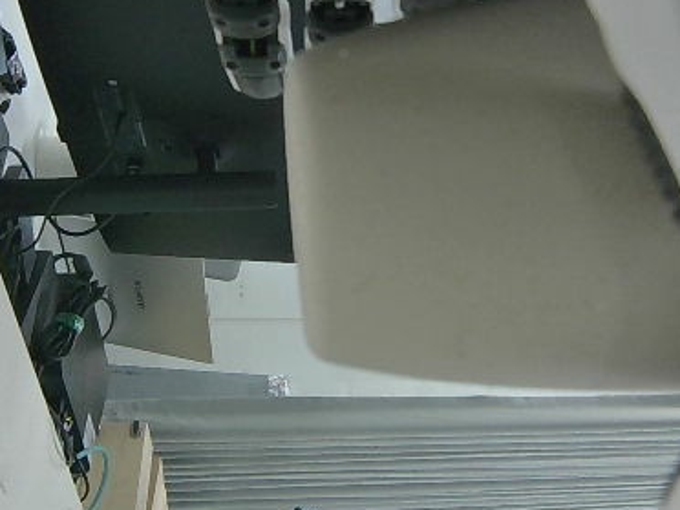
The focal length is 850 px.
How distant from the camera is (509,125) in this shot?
106mm

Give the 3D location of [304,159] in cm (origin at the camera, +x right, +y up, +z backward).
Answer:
(-0.5, 1.3, -11.5)

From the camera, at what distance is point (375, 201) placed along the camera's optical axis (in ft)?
0.368

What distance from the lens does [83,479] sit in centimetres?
123.3

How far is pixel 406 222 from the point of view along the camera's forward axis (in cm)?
11.1

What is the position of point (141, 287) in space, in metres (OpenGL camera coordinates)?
(-0.317, -0.052, -1.359)

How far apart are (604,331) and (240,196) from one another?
2.567ft

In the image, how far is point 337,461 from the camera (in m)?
1.965

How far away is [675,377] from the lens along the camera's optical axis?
4.38 inches

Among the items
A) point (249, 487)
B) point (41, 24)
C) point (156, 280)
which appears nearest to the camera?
point (41, 24)

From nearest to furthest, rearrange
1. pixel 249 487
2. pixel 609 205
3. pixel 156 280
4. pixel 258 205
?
1. pixel 609 205
2. pixel 258 205
3. pixel 156 280
4. pixel 249 487

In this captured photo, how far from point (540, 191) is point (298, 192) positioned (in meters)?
0.033

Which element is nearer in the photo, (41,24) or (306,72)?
(306,72)

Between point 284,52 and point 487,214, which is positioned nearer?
point 487,214

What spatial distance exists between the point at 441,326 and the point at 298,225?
0.024 metres

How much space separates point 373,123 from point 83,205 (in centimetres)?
79.9

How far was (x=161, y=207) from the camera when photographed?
2.860ft

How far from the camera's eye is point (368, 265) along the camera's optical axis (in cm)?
11.5

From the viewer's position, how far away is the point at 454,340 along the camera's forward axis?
0.115 meters

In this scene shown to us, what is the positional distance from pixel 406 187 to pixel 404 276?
1.2 cm

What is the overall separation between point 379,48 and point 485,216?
0.027 m

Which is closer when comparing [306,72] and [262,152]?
[306,72]

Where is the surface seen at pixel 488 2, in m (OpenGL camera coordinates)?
(0.020, 0.033, -0.110)
